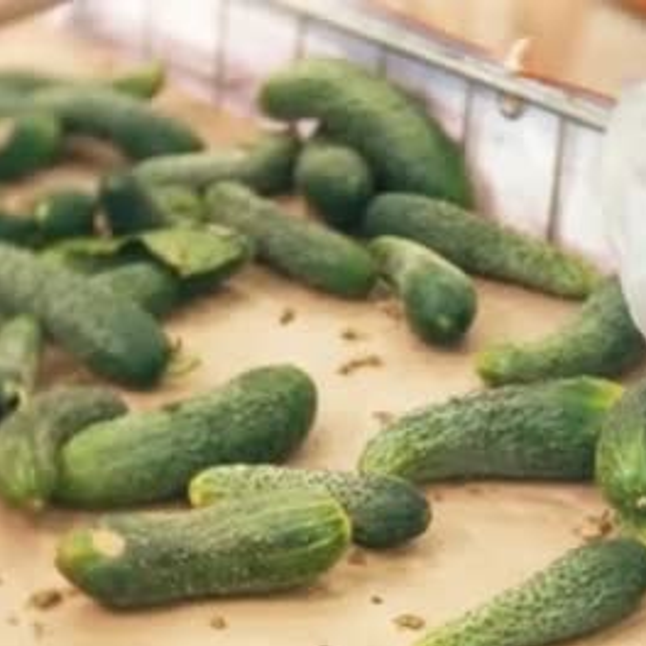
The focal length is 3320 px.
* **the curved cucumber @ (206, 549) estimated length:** 10.6 centimeters.
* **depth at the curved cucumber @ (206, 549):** 119.5 centimeters.
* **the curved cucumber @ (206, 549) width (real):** 3.1 centimeters.
